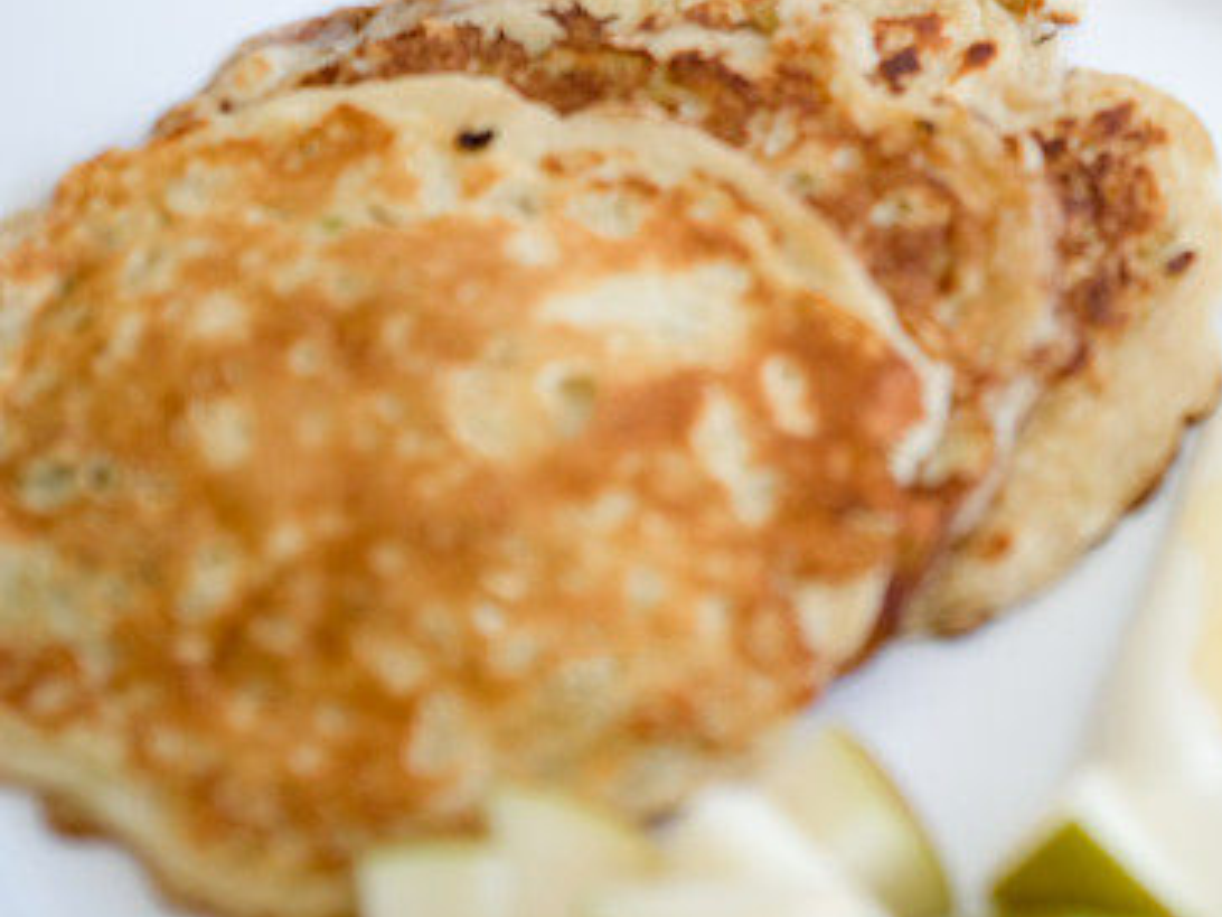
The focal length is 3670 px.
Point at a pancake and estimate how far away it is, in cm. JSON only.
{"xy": [780, 112], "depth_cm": 39.9}
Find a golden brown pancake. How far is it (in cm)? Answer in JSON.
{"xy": [918, 223], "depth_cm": 39.0}
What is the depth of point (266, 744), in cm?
35.6
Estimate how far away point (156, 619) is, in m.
0.362
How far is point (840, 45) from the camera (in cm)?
40.3
